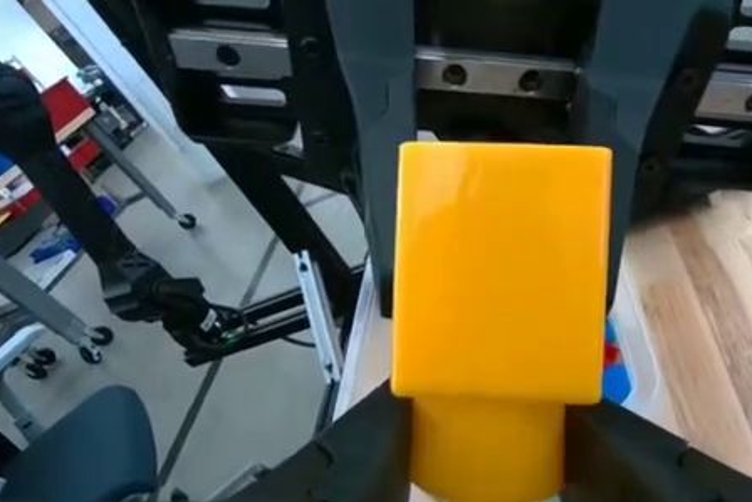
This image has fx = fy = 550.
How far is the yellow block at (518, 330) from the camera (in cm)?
8.7
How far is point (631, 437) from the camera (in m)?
0.08
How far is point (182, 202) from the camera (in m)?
4.32
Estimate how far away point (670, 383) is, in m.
0.42
